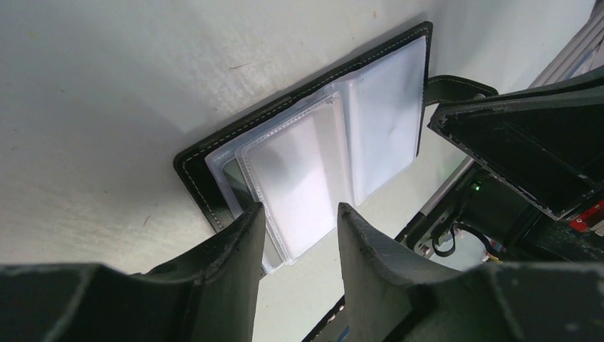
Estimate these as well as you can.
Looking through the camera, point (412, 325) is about 2.1 in away.
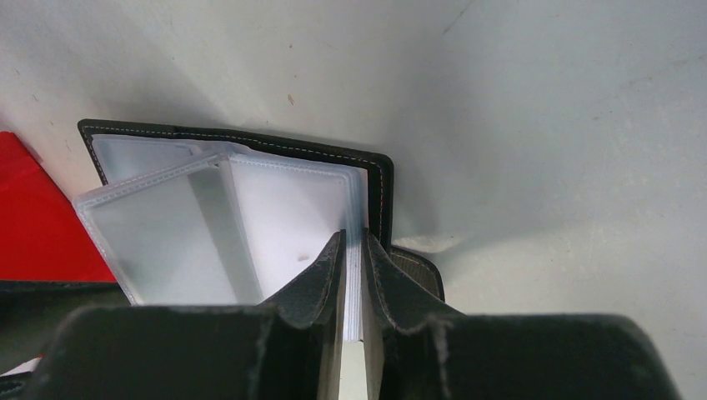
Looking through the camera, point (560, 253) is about 4.8 in away.
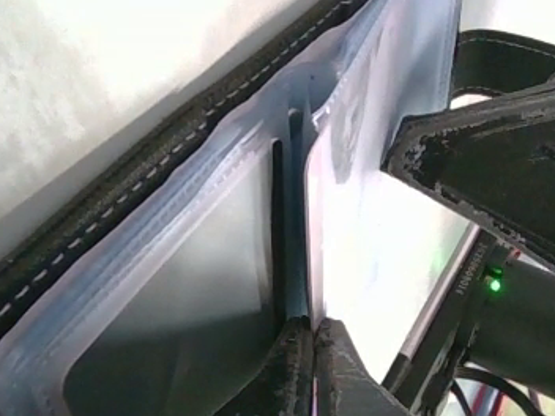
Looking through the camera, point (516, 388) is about 14.1 in away.
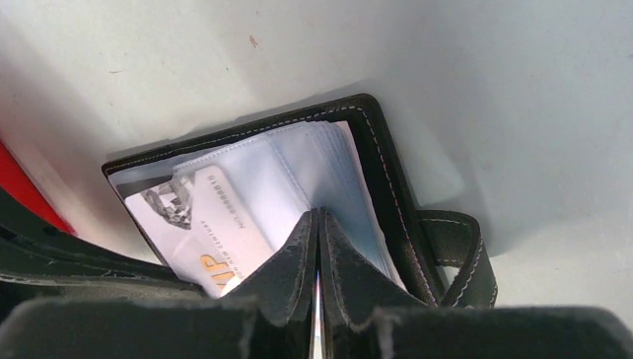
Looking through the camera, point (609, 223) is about 4.2 in away.
